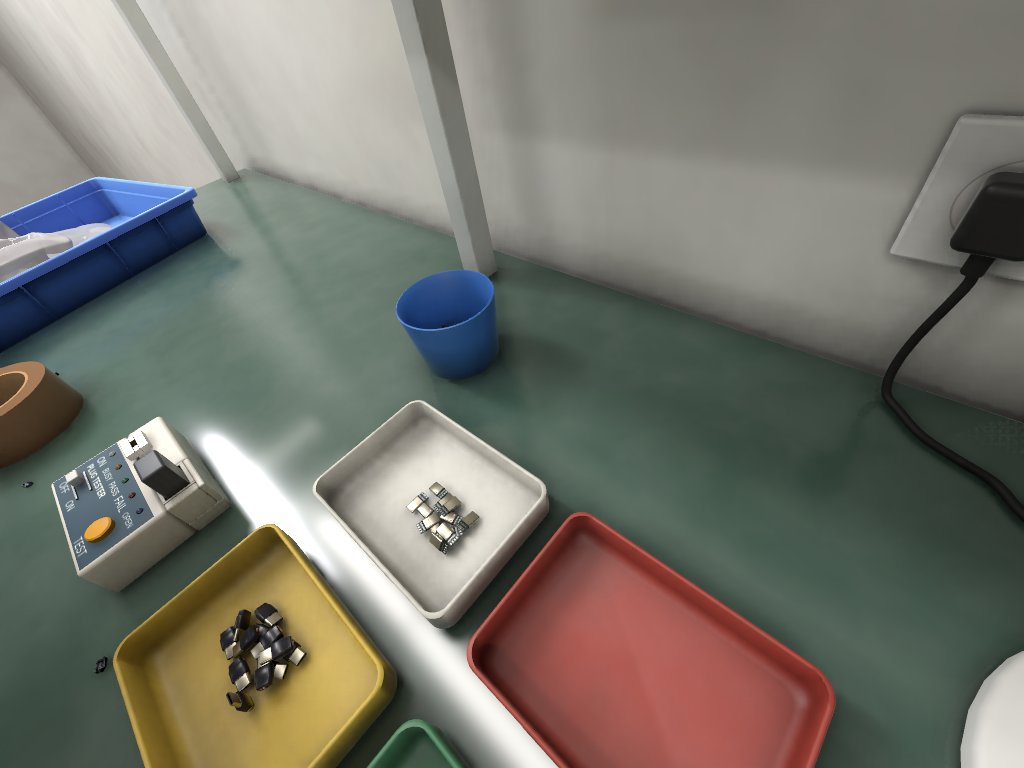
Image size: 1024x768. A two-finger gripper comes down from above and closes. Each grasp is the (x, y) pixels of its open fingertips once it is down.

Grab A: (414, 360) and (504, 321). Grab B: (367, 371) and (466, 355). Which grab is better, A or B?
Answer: A

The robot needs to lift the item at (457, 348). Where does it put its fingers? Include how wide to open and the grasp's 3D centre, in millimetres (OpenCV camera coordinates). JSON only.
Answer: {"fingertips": [[413, 361], [507, 329]], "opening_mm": 90, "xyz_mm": [-46, -35, 391]}

